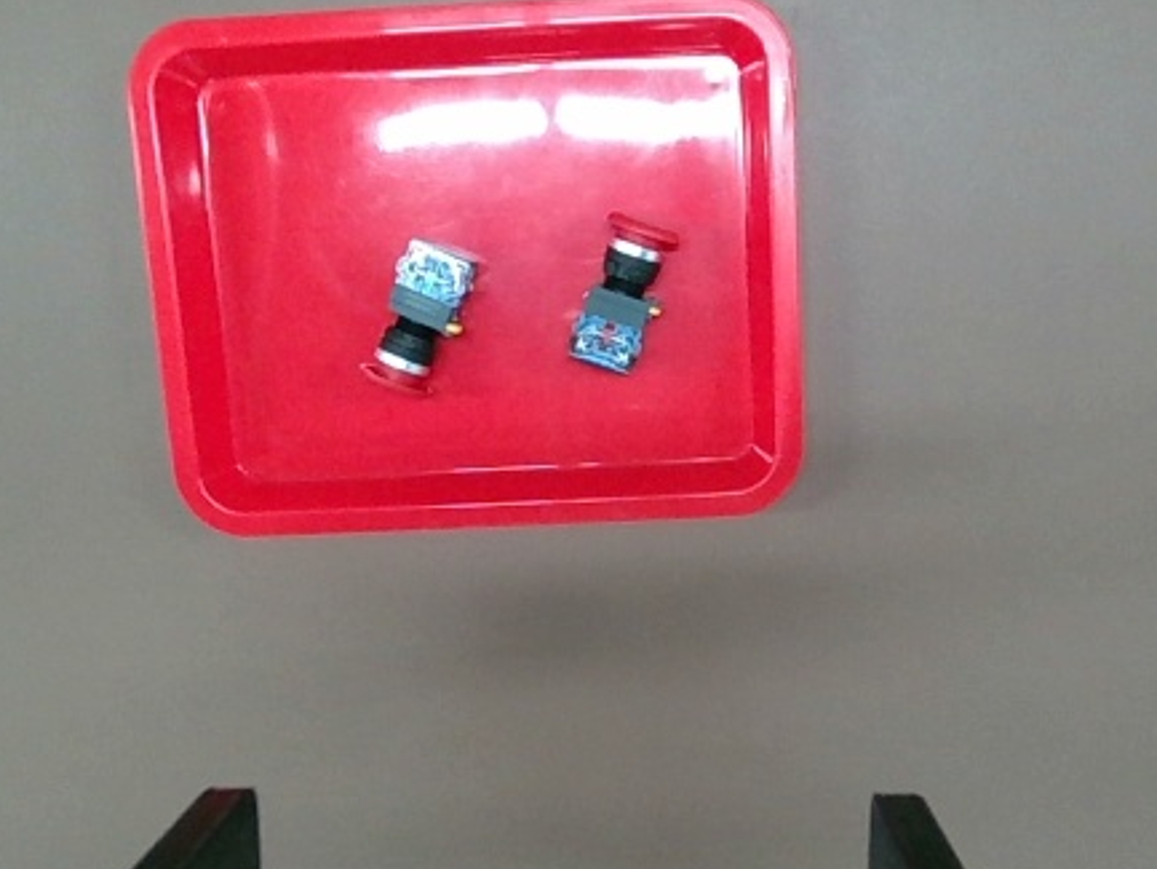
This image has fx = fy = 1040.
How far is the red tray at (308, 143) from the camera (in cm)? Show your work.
Physical size: about 32.7 cm
Opposite edges: (154, 280), (794, 249)
Size in pixels = sqrt((794 - 154)^2 + (280 - 249)^2) = 641 px
Depth = focal length * physical size / size in pixels = 1040 * 32.7 / 641 = 53.1 cm
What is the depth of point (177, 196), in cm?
52.8
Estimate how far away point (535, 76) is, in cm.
53.6
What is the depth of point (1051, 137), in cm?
54.1
